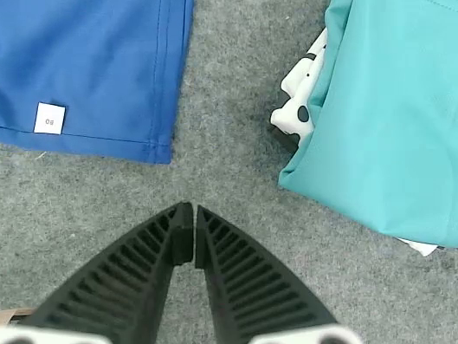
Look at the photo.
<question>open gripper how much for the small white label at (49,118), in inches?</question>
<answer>I'd put it at 0.6 in.</answer>
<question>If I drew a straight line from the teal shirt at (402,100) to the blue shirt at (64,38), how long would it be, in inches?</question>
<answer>Approximately 8.0 in.</answer>
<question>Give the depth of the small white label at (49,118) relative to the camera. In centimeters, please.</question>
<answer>It's 23.3 cm away.</answer>
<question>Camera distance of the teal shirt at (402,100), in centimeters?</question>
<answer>About 23.3 cm from the camera.</answer>
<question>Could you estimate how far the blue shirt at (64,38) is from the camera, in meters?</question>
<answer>About 0.233 m.</answer>
